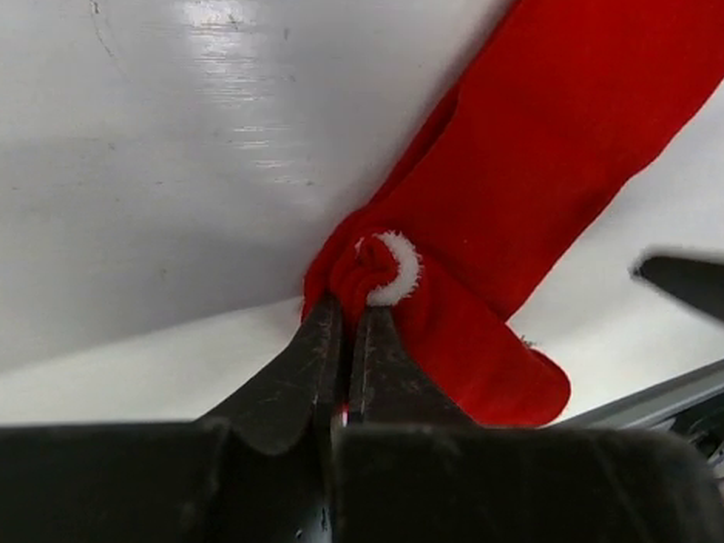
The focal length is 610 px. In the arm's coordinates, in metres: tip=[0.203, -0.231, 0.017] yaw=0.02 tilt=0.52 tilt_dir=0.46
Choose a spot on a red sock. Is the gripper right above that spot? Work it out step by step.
Red sock: pixel (636, 19)
Spot straight below the gripper: (334, 282)
Error right in the picture ≈ 0.076 m
Error up in the picture ≈ 0.058 m
Picture right, in the arm's axes = (cos(yaw), sin(yaw)) = (cos(0.02), sin(0.02)) = (1.000, 0.020)
Picture up, in the arm's axes = (-sin(yaw), cos(yaw)) = (-0.020, 1.000)
Move = error right · picture right + error up · picture up = 0.076 · (1.000, 0.020) + 0.058 · (-0.020, 1.000) = (0.075, 0.060) m
Goal = tip + move = (0.203, -0.231) + (0.075, 0.060) = (0.278, -0.171) m
Distance to move = √(0.075² + 0.060²) = 0.096 m
Lined up (within 0.02 m)? 0.096 ≥ 0.02, so no
